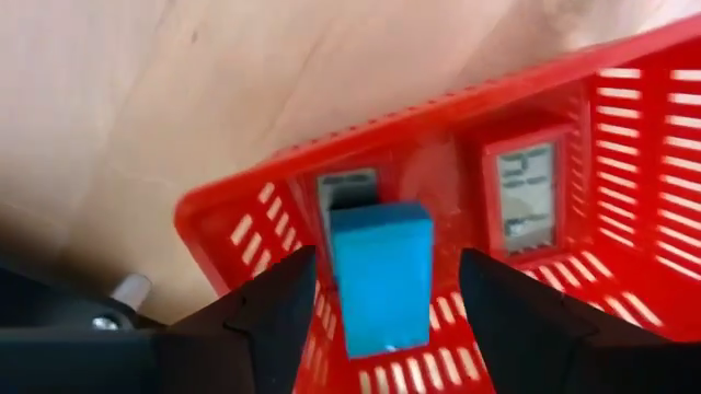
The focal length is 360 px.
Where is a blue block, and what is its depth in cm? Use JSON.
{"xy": [380, 234], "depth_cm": 12.4}
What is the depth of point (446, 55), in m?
0.13
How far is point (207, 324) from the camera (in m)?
0.06
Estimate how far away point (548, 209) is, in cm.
15.0
